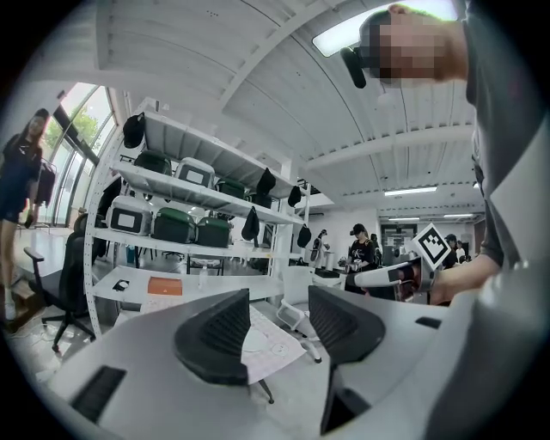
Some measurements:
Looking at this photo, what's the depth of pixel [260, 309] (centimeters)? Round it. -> approx. 160 centimeters
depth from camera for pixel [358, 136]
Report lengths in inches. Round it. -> approx. 65 inches
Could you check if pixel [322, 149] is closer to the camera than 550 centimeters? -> yes
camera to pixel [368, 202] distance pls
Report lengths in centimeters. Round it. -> approx. 382 centimeters
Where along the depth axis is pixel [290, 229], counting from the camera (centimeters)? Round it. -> approx. 214 centimeters
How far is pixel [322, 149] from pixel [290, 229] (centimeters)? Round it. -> approx. 165 centimeters
